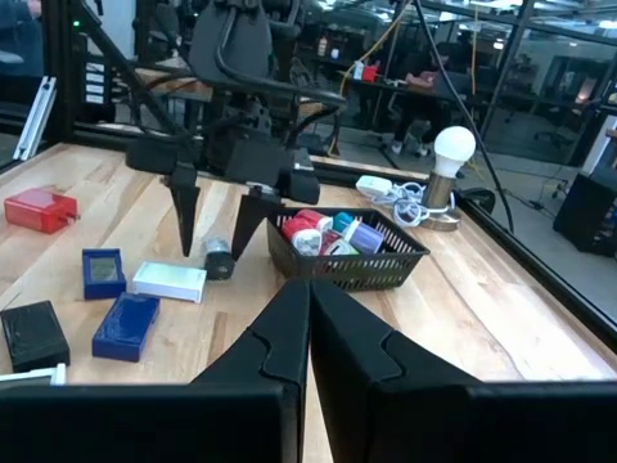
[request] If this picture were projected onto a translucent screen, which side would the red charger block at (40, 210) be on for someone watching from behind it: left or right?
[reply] Right.
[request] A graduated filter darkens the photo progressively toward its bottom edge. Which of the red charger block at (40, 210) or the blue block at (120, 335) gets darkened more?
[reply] The blue block.
